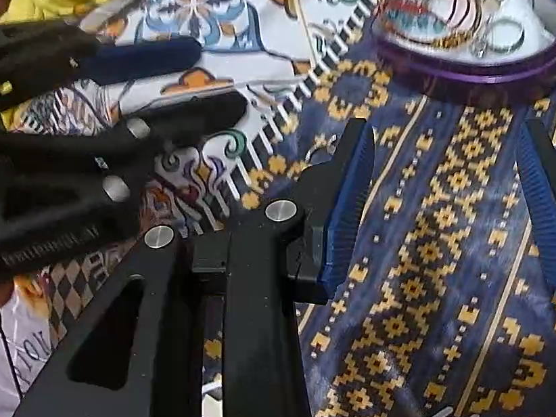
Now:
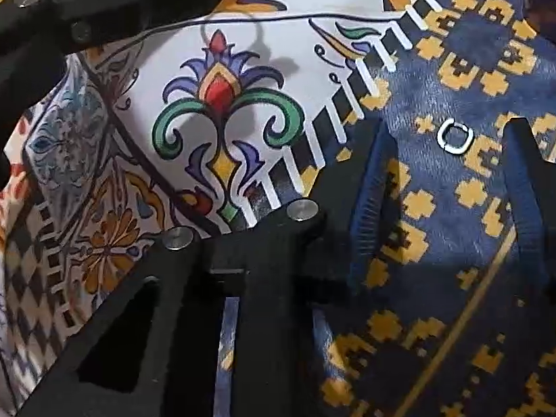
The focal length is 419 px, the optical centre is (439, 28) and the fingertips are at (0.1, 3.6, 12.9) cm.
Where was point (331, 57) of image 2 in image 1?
[261, 106]
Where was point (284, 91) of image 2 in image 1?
[235, 128]
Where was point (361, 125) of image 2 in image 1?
[281, 143]
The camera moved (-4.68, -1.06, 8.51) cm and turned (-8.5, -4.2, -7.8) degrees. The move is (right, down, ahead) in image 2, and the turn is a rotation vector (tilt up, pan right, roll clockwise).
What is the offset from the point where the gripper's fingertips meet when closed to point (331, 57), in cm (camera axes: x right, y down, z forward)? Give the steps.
Same point in image 1: (261, 106)
Lens distortion: too large to triangulate
Estimated depth ≈ 13.1 cm
Right of the camera = (x − centre x) × depth ÷ focal length = (331 − 439) × 13.1 ÷ 419 = -3.4 cm
Down from the camera = (y − centre y) × depth ÷ focal length = (57 − 28) × 13.1 ÷ 419 = 0.9 cm
Offset = (right, down, depth) − fingertips = (-3.4, 0.9, 13.1) − (0.1, 3.6, 12.9) = (-3.5, -2.7, 0.2) cm
Between the fingers? no
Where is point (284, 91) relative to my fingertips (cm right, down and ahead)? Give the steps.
Same point in image 1: (235, 128)
Lens distortion: too large to triangulate
Estimated depth ≈ 11.7 cm
Right of the camera ≈ -4.6 cm
Down from the camera ≈ 1.9 cm
Offset = (right, down, depth) − fingertips = (-4.6, 1.9, 11.7) − (0.1, 3.6, 12.9) = (-4.7, -1.7, -1.2) cm
Between the fingers? no
